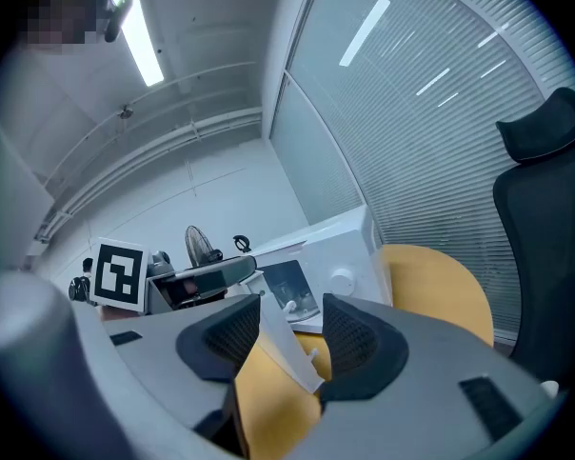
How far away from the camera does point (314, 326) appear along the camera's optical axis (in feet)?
1.008

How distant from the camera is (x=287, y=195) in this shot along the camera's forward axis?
2037 millimetres

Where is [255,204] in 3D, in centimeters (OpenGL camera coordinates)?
(-46.2, 36.9, -202.8)

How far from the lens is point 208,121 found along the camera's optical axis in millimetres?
1458

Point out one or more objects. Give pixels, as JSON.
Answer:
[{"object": "small white cup", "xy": [289, 309]}]

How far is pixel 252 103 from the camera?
5.932 feet

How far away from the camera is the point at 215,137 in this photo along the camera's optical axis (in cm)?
202.7

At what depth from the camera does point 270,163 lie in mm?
2124

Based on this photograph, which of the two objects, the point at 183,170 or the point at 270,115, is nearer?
the point at 270,115

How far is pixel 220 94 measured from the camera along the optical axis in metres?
1.667

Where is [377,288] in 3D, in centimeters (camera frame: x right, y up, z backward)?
(12.7, -8.4, -17.8)

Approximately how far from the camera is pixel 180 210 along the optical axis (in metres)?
1.826

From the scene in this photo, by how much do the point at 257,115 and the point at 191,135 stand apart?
1005 mm

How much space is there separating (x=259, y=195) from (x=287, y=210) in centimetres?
46.6

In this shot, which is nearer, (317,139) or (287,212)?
(317,139)

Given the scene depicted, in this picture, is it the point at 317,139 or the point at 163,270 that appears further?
the point at 317,139

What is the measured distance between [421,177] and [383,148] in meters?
0.260

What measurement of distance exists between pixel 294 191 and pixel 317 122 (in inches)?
41.29
